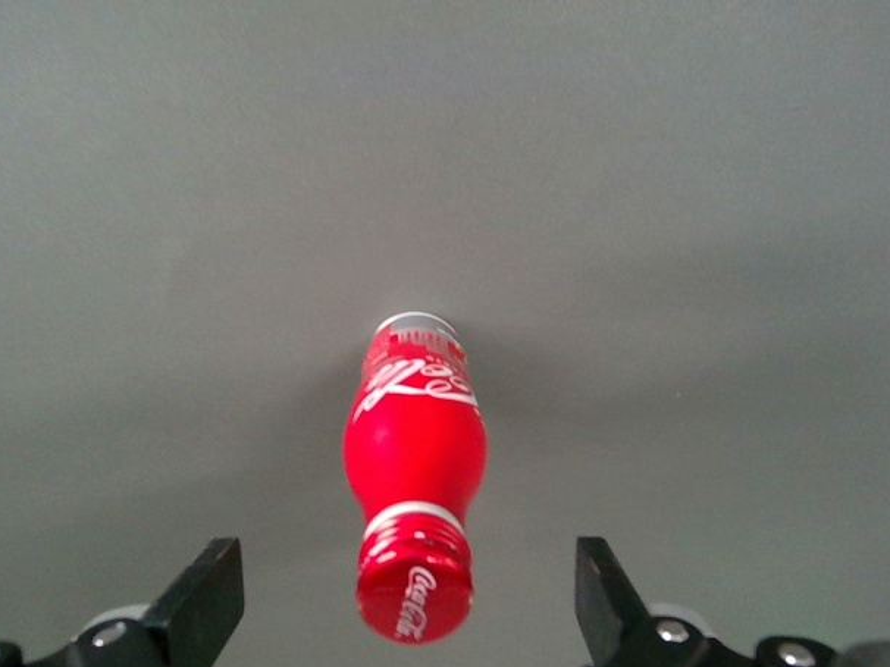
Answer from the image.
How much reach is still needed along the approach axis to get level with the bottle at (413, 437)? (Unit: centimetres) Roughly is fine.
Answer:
3 centimetres
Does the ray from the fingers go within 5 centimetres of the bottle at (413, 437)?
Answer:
Yes
